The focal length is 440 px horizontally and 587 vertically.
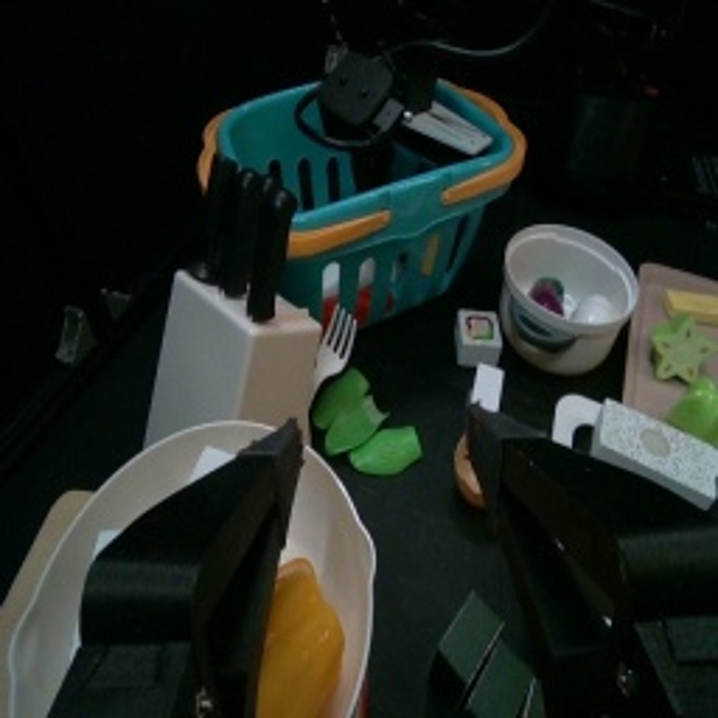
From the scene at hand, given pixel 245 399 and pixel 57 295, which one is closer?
pixel 245 399

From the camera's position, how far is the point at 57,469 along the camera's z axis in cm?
32.7

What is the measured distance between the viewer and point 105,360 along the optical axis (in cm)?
38.5

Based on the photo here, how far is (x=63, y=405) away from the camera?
0.354m

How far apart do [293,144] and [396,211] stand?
149mm

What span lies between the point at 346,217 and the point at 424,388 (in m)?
0.129

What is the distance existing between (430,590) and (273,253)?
18.3 centimetres

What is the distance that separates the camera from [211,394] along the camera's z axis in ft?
0.829

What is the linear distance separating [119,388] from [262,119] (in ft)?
0.712

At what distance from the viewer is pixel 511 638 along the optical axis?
264 mm

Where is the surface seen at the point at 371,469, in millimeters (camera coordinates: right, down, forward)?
(8, 60, 327)

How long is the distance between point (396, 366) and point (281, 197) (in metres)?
0.188

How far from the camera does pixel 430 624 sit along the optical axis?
26.8 centimetres

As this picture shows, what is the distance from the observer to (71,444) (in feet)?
1.110

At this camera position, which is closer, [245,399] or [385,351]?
[245,399]

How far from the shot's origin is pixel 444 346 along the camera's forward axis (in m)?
0.400

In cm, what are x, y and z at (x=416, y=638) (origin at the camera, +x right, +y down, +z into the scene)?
(3.4, 12.5, 26.3)

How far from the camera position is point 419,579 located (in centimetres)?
28.4

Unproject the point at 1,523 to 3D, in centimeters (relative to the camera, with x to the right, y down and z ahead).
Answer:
(-24.9, 8.4, 30.2)

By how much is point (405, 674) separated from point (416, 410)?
0.151 metres

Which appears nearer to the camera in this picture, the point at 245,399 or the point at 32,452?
the point at 245,399
